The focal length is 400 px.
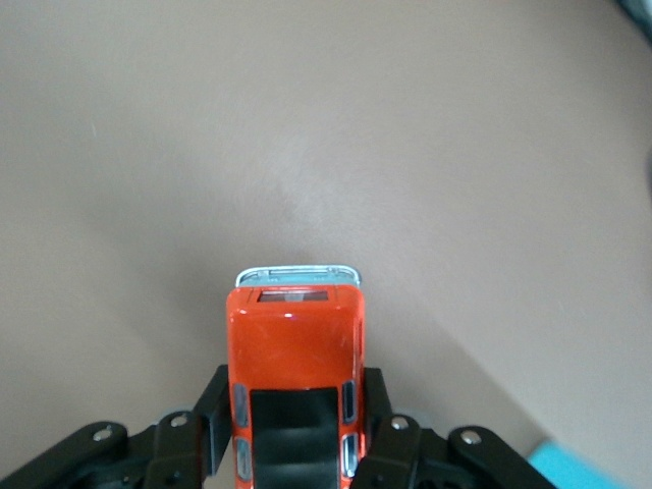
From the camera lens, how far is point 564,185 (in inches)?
10.50

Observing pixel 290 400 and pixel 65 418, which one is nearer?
pixel 290 400

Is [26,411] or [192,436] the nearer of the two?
[192,436]

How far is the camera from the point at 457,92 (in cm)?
26.3

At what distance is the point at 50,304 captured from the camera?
25.0 centimetres

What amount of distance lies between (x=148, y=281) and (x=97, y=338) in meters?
0.049

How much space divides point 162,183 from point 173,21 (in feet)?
0.347

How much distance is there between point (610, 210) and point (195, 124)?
0.286m

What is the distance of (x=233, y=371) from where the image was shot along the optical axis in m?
0.123

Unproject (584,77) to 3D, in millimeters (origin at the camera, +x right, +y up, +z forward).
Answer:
(175, 115, 267)

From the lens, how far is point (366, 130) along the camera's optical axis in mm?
260

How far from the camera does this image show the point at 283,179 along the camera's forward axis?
0.257 m

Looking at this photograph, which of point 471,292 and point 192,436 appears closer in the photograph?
point 192,436

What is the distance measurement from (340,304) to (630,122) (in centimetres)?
27.0

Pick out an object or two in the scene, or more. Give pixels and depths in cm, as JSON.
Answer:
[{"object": "blue box", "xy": [571, 470], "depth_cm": 26.5}, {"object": "bus", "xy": [295, 358], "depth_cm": 12.2}]

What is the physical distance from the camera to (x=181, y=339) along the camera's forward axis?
254 mm

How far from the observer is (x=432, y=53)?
0.859ft

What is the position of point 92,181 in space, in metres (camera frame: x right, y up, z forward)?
(-0.152, 0.041, 0.251)
